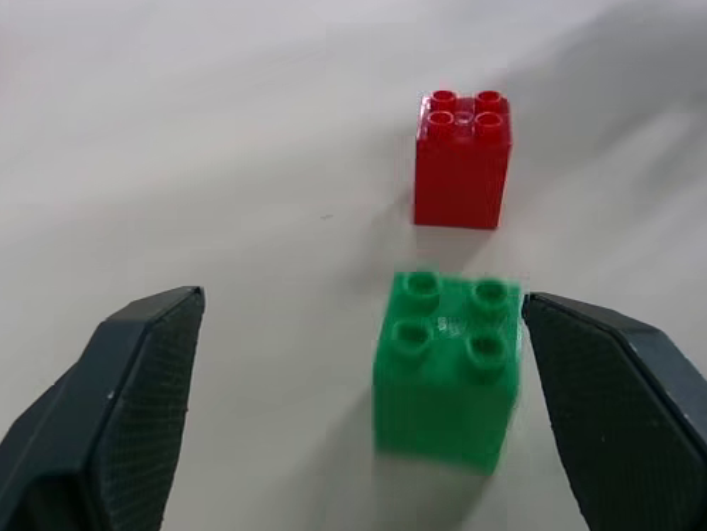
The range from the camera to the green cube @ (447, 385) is 0.12 meters.
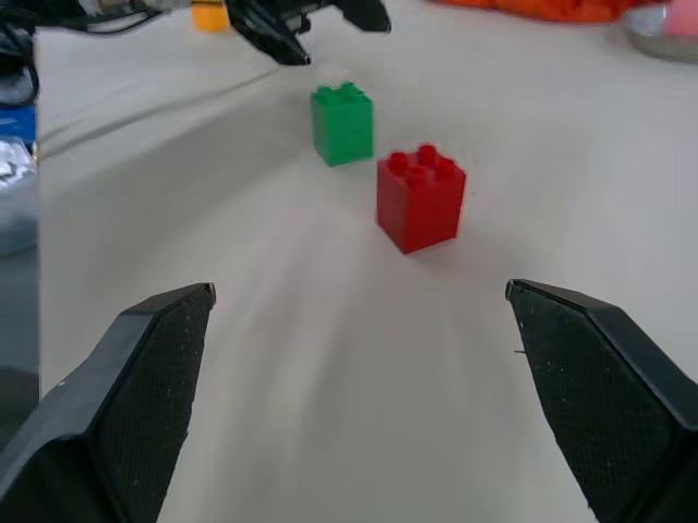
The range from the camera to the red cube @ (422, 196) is 0.19 meters.
